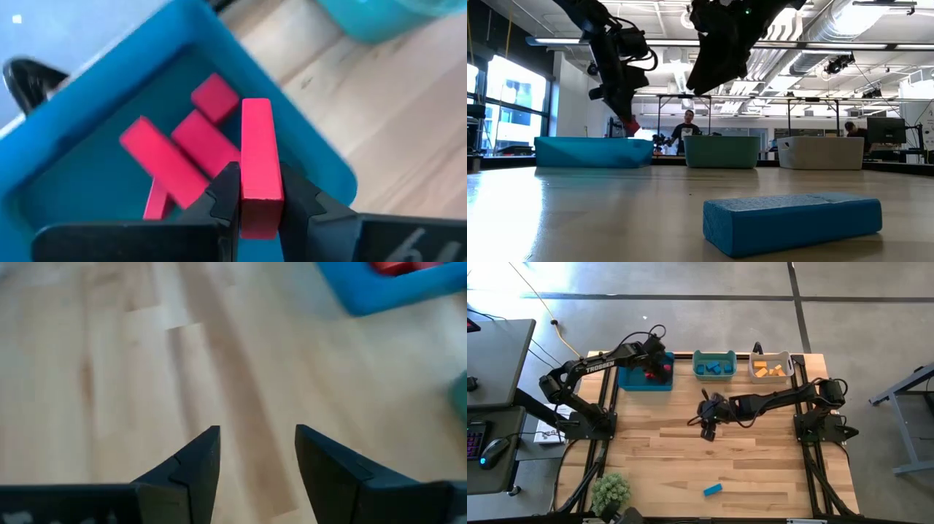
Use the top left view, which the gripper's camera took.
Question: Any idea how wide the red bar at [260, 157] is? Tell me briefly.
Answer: About 14 mm.

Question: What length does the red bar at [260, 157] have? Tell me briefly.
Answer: Approximately 62 mm.

